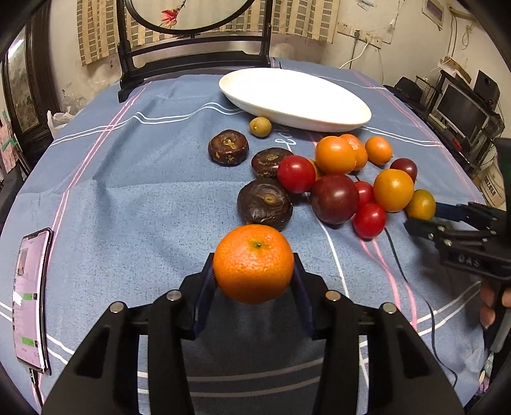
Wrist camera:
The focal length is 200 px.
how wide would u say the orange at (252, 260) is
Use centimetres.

around 4.2 cm

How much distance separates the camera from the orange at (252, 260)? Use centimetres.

around 9.1 cm

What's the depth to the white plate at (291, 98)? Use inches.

around 11.9 in

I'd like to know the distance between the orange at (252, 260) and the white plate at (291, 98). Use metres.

around 0.313 m

